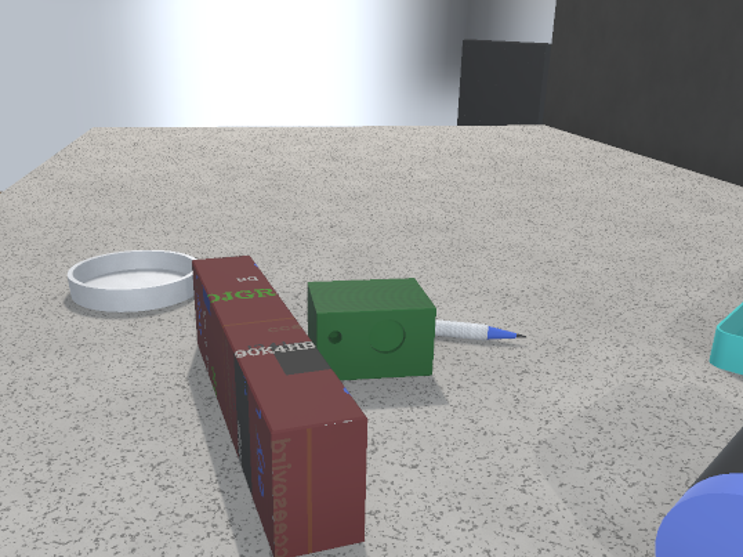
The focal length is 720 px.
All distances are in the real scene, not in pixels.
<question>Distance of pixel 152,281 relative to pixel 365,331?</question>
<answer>~22.7 cm</answer>
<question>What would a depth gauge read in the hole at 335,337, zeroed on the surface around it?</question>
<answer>~0.9 cm</answer>
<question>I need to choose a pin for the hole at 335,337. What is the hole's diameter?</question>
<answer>~0.8 cm</answer>
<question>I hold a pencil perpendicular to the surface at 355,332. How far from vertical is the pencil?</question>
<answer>~90 degrees</answer>
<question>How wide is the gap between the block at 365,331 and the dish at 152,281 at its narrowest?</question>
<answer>~11.8 cm</answer>
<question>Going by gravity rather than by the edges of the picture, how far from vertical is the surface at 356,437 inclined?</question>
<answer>~0 degrees</answer>
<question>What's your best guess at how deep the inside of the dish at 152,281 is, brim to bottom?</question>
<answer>~1.5 cm</answer>
